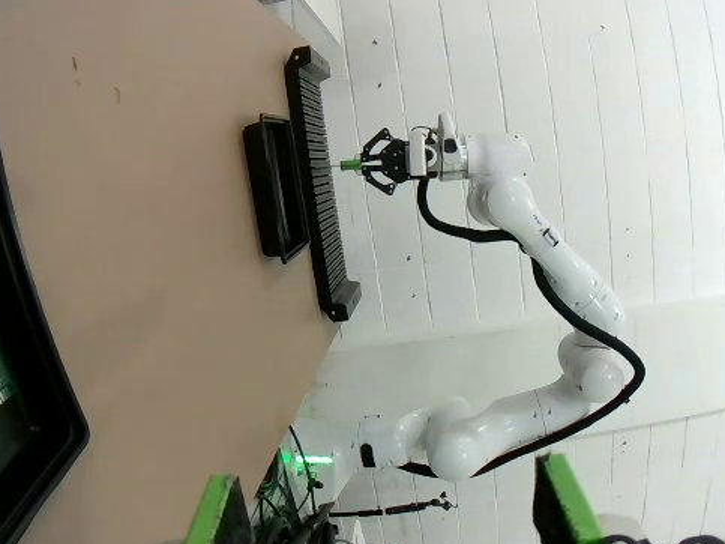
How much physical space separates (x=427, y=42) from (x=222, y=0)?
157.6cm

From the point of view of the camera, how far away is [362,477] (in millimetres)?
2329

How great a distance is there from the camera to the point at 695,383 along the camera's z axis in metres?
1.99

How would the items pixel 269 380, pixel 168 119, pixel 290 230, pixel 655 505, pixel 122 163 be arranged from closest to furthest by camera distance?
pixel 122 163 → pixel 168 119 → pixel 269 380 → pixel 290 230 → pixel 655 505

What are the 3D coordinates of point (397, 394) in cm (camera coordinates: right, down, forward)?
(14.0, 50.4, 219.4)

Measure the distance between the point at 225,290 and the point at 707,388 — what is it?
2.22 metres

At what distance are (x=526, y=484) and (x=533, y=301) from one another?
0.90m

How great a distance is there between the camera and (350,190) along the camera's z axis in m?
2.13

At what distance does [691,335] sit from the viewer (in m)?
1.97

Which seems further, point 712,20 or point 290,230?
point 712,20

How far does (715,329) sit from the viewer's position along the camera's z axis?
6.395 ft

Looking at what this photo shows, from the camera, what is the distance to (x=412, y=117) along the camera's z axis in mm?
2059

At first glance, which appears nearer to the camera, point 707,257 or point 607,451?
point 707,257

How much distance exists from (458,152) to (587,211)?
1292mm

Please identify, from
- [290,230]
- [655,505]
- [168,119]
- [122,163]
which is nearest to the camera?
[122,163]

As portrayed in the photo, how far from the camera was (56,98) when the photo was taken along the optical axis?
0.30 meters

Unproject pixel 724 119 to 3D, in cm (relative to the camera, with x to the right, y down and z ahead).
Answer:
(149.6, -66.9, 185.7)

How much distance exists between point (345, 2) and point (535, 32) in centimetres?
76.3

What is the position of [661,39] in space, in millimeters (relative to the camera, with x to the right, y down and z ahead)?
(1207, -984, 1862)

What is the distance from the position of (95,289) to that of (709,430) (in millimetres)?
2558

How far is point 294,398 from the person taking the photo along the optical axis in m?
0.73

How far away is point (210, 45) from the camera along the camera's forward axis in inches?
22.00

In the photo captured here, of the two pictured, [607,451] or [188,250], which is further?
[607,451]
